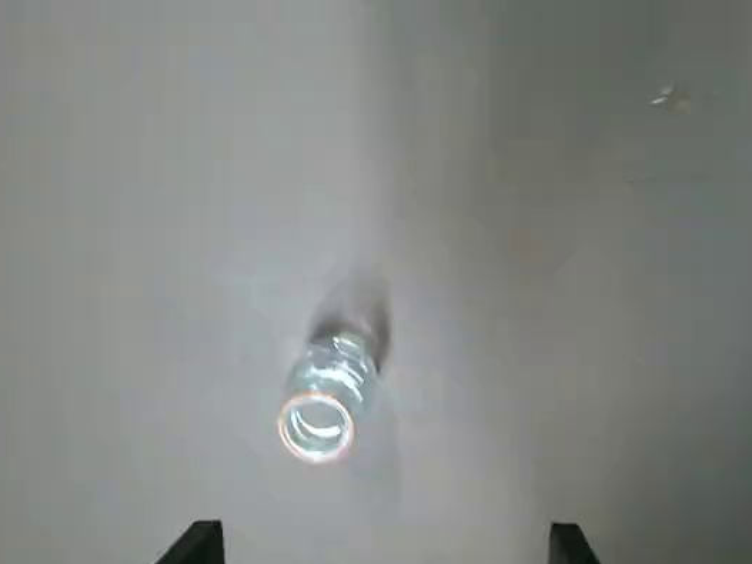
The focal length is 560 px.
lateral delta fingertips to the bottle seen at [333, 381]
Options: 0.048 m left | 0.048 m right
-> 0.048 m left
